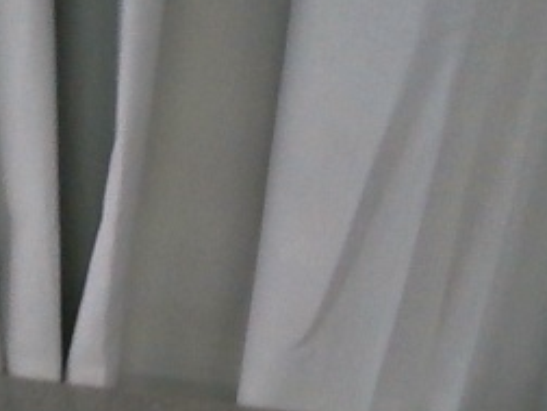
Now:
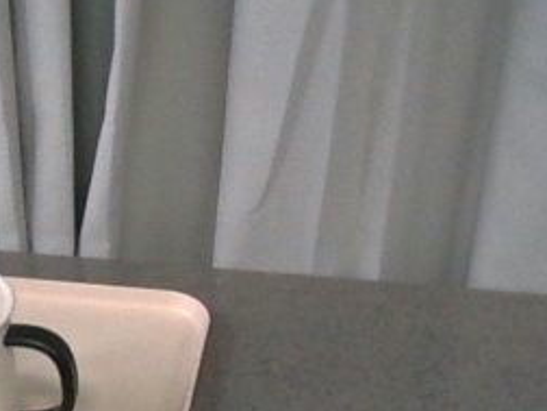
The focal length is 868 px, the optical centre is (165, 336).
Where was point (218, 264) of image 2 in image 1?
[245, 400]
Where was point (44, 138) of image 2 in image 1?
[21, 243]
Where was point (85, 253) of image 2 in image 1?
[75, 378]
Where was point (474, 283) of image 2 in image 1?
out of view
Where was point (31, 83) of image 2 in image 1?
[4, 176]
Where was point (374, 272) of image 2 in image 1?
out of view
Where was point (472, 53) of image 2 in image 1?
out of view
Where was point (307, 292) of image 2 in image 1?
out of view
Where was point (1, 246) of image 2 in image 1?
out of view
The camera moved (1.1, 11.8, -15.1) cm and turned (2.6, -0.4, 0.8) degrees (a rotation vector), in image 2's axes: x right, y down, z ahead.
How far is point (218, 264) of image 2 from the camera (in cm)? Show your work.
Same point in image 1: (245, 400)
Lens distortion: small
With the camera's turn undone = (245, 400) rotated by (-2.6, 0.4, -0.8) degrees = (253, 439)
Shift in y = 439 − 264 = 175 px
Pixels from centre = 439 − 336 = 103 px
Depth = (focal length × move down − pixels from centre × move ahead) ÷ shift = (868 × 11.8 − 103 × (-15.1)) ÷ 175 = (10242.4 − (-1555.3)) ÷ 175 = 11797.7 ÷ 175 = 67.4 cm
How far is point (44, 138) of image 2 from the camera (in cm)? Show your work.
Same point in image 1: (21, 243)
Lens distortion: small
With the camera's turn undone = (21, 243) rotated by (-2.6, 0.4, -0.8) degrees = (27, 285)
Shift in y = 285 − 138 = 147 px
Pixels from centre = 285 − 336 = -51 px
Depth = (focal length × move down − pixels from centre × move ahead) ÷ shift = (868 × 11.8 − (-51) × (-15.1)) ÷ 147 = (10242.4 − 770.1) ÷ 147 = 9472.3 ÷ 147 = 64.4 cm
